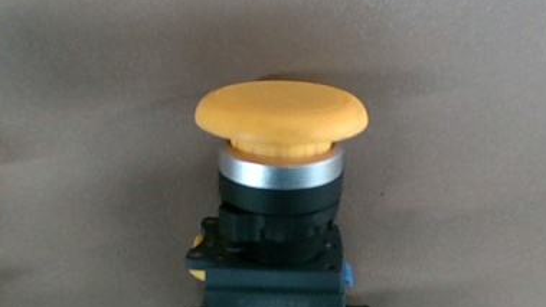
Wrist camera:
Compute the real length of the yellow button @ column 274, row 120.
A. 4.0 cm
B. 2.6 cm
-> A
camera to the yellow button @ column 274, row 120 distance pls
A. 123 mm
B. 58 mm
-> A
